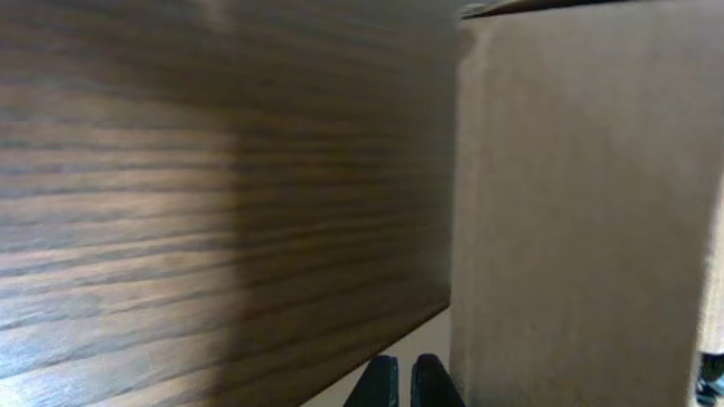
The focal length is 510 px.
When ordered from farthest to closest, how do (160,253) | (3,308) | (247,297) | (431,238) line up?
(431,238) > (247,297) > (160,253) > (3,308)

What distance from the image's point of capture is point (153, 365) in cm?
15.2

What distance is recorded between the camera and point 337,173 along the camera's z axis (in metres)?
0.197

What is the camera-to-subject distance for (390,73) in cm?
21.1

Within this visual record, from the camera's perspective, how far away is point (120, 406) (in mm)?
146

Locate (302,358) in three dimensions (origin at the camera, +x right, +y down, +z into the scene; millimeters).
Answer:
(-23, 61, 201)

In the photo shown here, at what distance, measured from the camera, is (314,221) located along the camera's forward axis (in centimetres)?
19.2

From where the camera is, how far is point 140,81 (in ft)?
0.438

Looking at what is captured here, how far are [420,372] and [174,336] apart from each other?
9.7 cm

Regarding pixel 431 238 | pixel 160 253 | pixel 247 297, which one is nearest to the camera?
pixel 160 253

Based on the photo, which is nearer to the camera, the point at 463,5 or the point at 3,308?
the point at 3,308

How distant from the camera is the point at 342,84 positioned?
190mm

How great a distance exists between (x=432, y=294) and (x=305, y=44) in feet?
0.513

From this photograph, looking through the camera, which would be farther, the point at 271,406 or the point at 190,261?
the point at 271,406

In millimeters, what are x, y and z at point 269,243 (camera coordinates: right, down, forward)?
(-31, 14, 177)

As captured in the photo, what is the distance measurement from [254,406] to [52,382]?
7.3cm

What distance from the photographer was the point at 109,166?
131mm

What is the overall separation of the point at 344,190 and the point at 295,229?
0.091 ft

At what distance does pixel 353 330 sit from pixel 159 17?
14.6 cm

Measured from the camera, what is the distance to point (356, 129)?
201 millimetres

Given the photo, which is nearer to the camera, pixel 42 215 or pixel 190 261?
pixel 42 215

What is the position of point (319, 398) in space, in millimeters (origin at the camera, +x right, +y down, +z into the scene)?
(-17, 81, 211)
